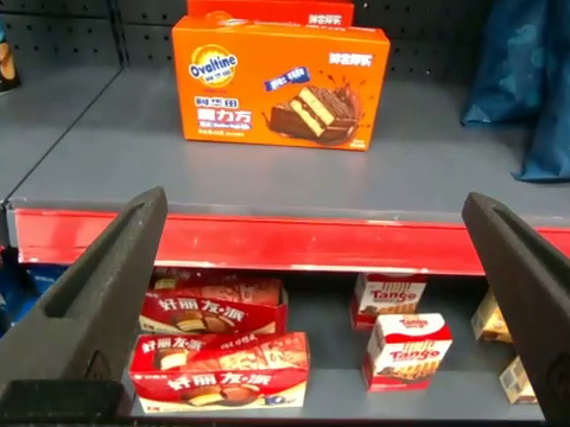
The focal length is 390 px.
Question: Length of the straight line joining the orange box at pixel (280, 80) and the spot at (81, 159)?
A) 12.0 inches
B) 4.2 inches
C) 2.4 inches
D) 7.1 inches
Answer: D) 7.1 inches

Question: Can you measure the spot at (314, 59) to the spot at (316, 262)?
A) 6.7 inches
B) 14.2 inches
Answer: A) 6.7 inches

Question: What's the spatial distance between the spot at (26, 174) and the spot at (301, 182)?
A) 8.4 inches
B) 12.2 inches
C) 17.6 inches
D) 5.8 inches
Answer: A) 8.4 inches

